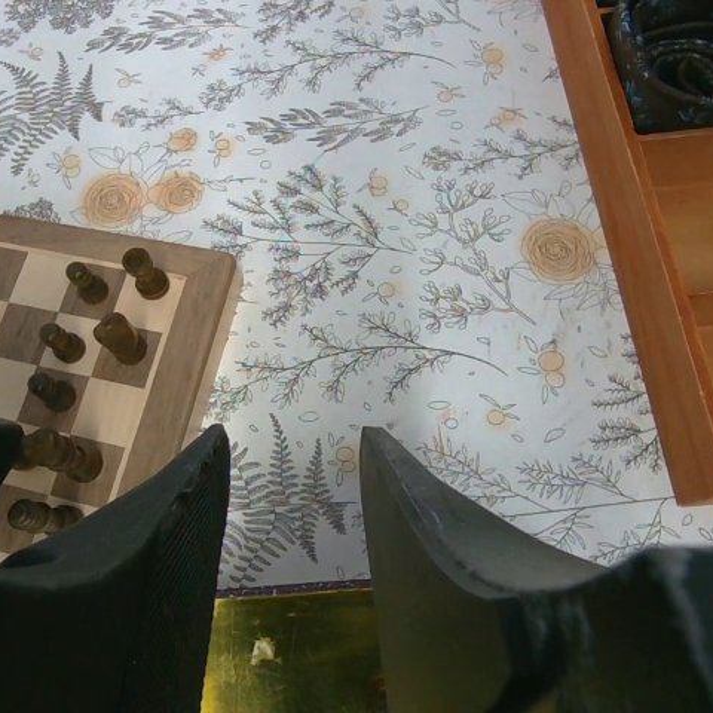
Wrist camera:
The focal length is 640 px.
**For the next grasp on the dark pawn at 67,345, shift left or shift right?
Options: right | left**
left

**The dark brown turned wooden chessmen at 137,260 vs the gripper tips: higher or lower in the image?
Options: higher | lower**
higher

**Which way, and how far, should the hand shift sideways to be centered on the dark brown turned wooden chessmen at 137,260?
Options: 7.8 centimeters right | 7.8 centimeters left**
7.8 centimeters left

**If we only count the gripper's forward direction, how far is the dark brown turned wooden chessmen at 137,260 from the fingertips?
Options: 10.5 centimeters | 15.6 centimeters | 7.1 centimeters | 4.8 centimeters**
15.6 centimeters

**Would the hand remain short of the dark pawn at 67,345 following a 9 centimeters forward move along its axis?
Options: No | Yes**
Yes

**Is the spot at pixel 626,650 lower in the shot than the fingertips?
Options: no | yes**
yes

